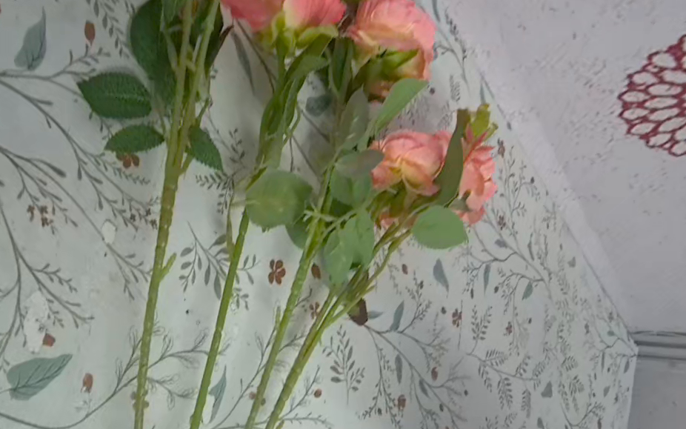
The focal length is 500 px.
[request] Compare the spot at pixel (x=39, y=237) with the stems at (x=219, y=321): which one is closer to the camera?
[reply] The spot at pixel (x=39, y=237).
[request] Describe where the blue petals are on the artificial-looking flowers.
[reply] The flowers' petals are pink or coral rather than blue, and they are towards the top of the photo.
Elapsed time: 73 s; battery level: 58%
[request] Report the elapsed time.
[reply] The elapsed time is 73 s.
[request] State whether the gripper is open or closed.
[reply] The gripper can't be seen in this photo, so there's no telling whether it is open or closed.
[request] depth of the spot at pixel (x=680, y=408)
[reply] 34 inches.
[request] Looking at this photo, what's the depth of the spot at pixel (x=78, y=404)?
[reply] 9 inches.
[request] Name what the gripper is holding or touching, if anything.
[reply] No gripper is visible in the photo, so it can't be seen holding or touching anything.
